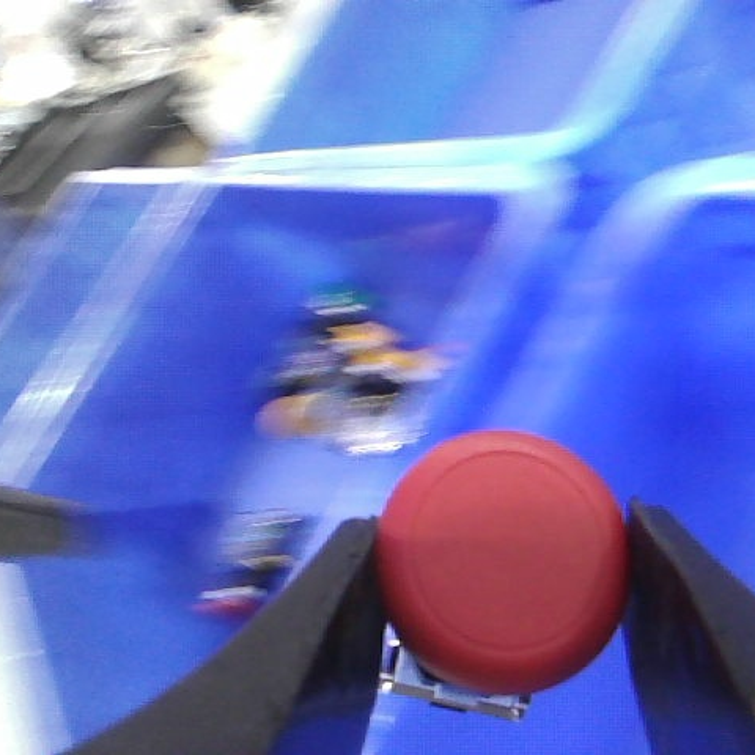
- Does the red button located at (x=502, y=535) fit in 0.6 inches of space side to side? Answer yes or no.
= no
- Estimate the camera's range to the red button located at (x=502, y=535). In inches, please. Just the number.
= 4.1
